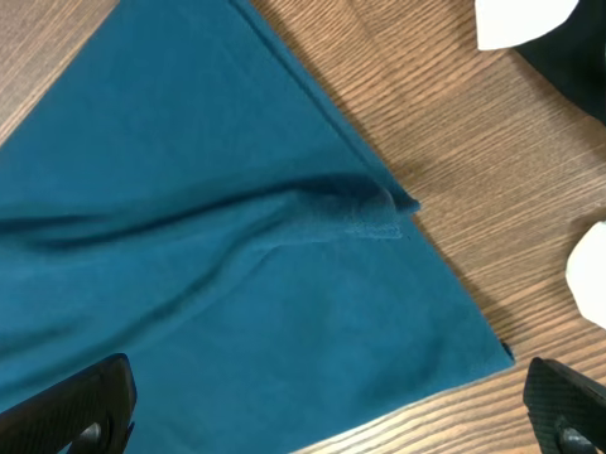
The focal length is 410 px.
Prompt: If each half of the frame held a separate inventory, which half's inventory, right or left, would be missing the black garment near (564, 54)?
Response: left

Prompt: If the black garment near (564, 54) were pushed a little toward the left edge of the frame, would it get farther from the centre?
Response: no

